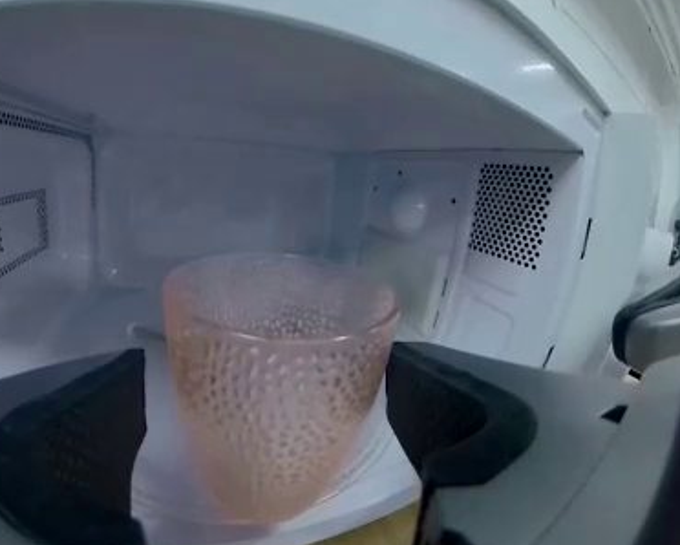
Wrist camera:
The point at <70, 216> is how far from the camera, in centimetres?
17.2 cm
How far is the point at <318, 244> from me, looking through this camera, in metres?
0.363 m
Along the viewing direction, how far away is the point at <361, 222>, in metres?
0.297 m
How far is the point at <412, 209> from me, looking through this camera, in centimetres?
22.9 cm
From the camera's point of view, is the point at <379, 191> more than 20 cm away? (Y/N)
Y
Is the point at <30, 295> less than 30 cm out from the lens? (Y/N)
Y
